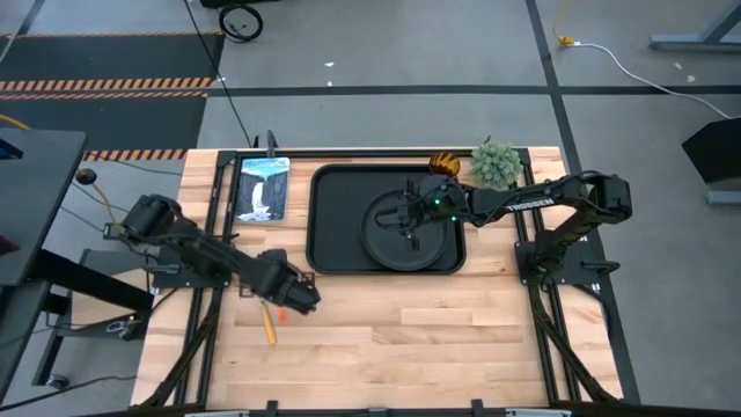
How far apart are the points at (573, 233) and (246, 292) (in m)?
0.763
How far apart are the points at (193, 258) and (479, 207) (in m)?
0.668
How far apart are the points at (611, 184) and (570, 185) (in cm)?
7.8
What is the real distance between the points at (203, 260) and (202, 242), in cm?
24.5
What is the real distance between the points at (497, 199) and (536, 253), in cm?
24.1
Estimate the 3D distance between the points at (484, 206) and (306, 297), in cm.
42.3
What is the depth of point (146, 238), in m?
0.652
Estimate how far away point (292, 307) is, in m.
0.790
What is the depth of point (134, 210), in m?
0.670
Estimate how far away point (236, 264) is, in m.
0.702
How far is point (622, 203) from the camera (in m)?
0.666
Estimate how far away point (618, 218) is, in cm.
67.5
